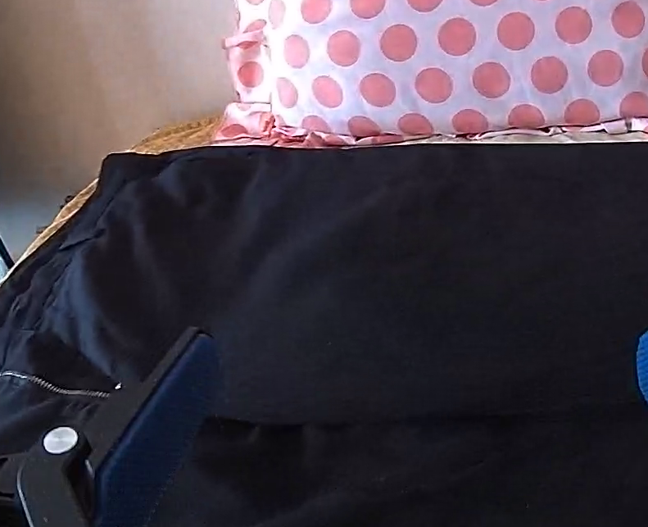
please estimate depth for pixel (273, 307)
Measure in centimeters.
24.4
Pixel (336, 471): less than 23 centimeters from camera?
Yes.
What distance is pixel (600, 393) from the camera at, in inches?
6.4
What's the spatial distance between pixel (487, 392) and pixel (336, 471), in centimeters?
6.4
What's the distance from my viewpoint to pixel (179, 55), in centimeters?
54.5
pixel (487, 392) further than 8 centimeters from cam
Yes.
